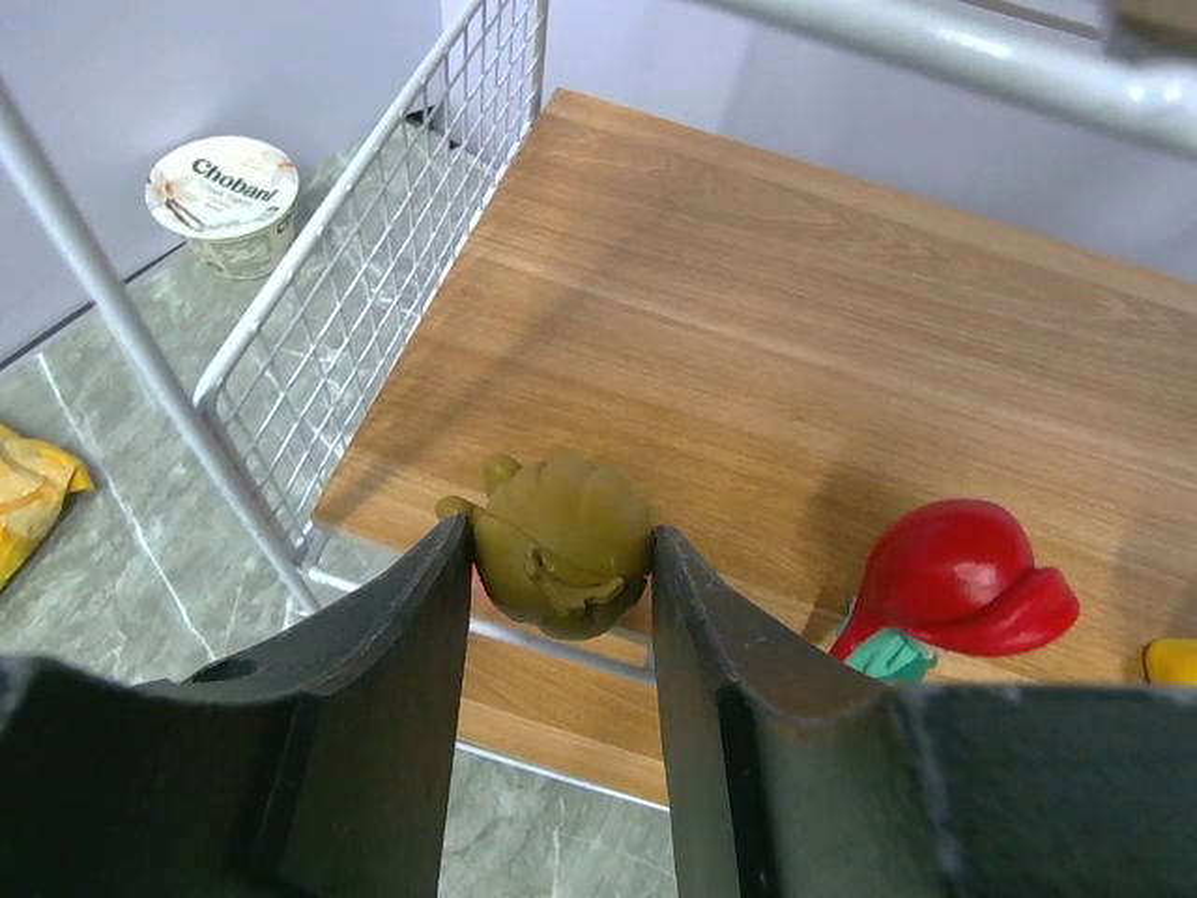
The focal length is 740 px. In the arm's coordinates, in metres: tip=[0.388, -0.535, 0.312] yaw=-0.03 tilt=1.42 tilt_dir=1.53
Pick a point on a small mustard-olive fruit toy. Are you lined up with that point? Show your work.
Small mustard-olive fruit toy: pixel (563, 528)
Going straight down, the gripper lands at: (566, 540)
Error right in the picture ≈ -0.001 m
Error up in the picture ≈ -0.003 m
Picture right, in the arm's axes = (cos(yaw), sin(yaw)) = (cos(-0.03), sin(-0.03)) = (1.000, -0.030)
Picture up, in the arm's axes = (-sin(yaw), cos(yaw)) = (0.030, 1.000)
Move = error right · picture right + error up · picture up = -0.001 · (1.000, -0.030) + (-0.003) · (0.030, 1.000) = (-0.001, -0.003) m
New position = tip + move = (0.388, -0.535) + (-0.001, -0.003) = (0.387, -0.538) m
Length of the move = √((-0.001)² + (-0.003)²) = 0.003 m
Lined up (within 0.02 m)? 0.003 < 0.02, so yes
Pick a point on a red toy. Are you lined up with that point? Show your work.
Red toy: pixel (954, 579)
Going straight down, the gripper lands at: (566, 540)
Error right in the picture ≈ 0.077 m
Error up in the picture ≈ -0.008 m
Picture right, in the arm's axes = (cos(yaw), sin(yaw)) = (cos(-0.03), sin(-0.03)) = (1.000, -0.030)
Picture up, in the arm's axes = (-sin(yaw), cos(yaw)) = (0.030, 1.000)
Move = error right · picture right + error up · picture up = 0.077 · (1.000, -0.030) + (-0.008) · (0.030, 1.000) = (0.077, -0.010) m
New position = tip + move = (0.388, -0.535) + (0.077, -0.010) = (0.465, -0.545) m
Length of the move = √(0.077² + (-0.010)²) = 0.078 m
Lined up (within 0.02 m)? 0.078 ≥ 0.02, so no
